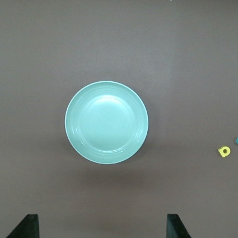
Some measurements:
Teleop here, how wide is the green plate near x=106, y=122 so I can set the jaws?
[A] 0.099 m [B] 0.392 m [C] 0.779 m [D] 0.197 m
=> [D]
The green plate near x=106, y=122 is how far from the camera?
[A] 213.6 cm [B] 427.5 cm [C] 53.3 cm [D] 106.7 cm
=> [C]
